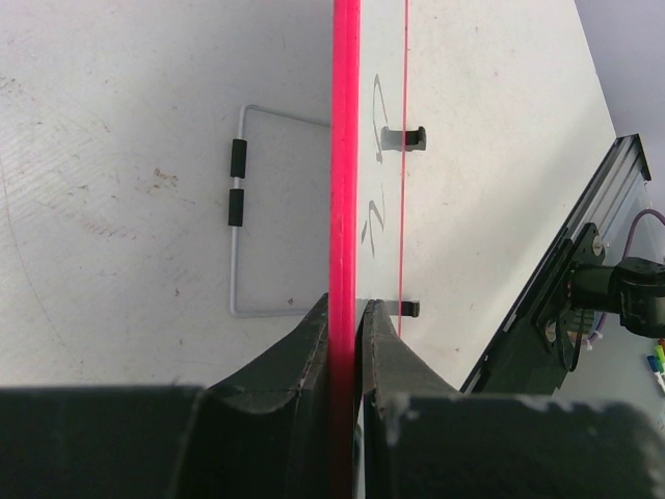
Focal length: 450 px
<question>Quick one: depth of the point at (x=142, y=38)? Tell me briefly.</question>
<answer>Its depth is about 0.289 meters.</answer>
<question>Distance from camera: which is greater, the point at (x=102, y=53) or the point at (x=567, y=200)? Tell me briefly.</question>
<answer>The point at (x=567, y=200) is further.</answer>
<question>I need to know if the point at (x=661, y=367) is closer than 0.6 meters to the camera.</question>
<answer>No</answer>
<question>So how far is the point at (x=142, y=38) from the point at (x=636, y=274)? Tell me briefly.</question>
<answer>Roughly 0.545 meters in a straight line.</answer>
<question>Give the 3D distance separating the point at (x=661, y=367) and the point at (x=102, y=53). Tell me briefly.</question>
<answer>approx 0.983 meters</answer>
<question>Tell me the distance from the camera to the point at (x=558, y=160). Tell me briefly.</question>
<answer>Its depth is about 0.574 meters.</answer>
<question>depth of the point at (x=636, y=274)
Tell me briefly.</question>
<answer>It's roughly 0.500 meters from the lens.</answer>
